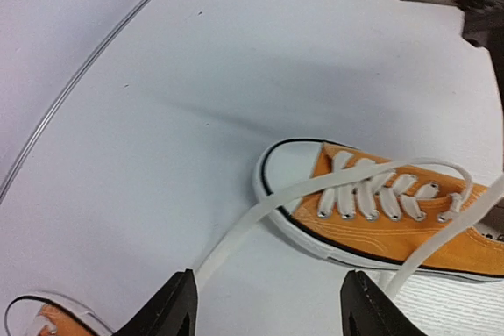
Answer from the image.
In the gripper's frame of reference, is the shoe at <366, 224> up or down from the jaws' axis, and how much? Down 0.054 m.
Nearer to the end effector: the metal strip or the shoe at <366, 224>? The shoe.
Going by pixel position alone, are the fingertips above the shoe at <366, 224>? No.
